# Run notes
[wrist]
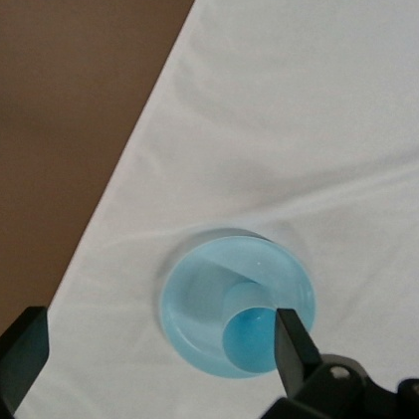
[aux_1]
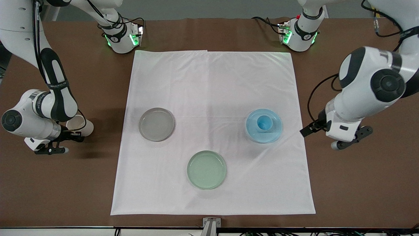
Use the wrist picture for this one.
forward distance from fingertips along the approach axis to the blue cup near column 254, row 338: 26 centimetres
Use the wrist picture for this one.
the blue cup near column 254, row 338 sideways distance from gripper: Right 9 centimetres
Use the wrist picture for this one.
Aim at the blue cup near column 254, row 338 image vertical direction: Down
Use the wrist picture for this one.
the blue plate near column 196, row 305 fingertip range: 32 centimetres
